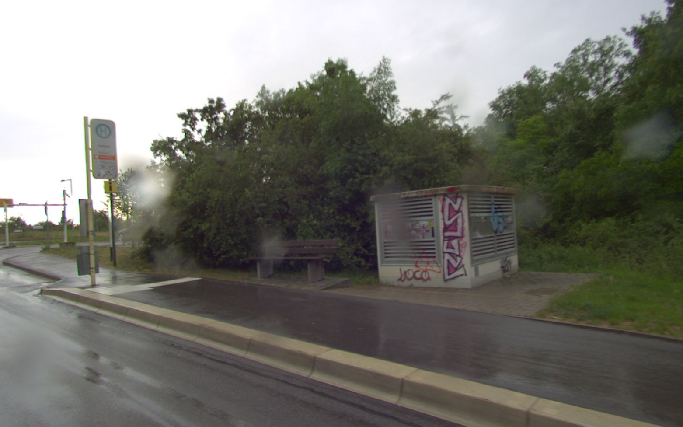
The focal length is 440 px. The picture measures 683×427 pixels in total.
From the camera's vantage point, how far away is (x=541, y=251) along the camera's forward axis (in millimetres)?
12810

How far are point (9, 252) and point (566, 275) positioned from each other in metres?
21.9

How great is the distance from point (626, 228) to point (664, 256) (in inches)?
129

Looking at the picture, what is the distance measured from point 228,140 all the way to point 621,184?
1322 cm

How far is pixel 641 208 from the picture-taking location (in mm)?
15532

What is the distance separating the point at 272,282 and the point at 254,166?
9.89 ft

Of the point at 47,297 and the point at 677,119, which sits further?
the point at 677,119

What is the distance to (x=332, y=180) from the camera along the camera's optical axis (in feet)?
36.5

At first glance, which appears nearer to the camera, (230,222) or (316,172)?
(230,222)

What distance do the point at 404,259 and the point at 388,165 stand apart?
2401 mm

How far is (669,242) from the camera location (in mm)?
12275

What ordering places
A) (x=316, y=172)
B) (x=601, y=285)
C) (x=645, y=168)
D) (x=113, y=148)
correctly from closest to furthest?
(x=601, y=285) < (x=113, y=148) < (x=316, y=172) < (x=645, y=168)

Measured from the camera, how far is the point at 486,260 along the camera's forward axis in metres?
8.64

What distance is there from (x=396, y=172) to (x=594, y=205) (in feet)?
28.8

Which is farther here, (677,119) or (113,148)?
(677,119)

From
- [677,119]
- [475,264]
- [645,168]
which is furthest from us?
[677,119]

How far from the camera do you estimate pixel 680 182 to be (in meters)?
14.8

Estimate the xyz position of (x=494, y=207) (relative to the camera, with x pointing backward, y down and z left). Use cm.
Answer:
(-916, -12, -311)

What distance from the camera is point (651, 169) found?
14886 mm

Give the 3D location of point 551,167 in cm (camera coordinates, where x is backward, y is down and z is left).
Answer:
(-2163, -212, -999)

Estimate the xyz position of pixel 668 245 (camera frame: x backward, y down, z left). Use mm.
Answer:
(-12249, 841, -8686)

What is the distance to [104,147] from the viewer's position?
31.5ft

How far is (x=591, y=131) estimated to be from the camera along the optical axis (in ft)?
70.1
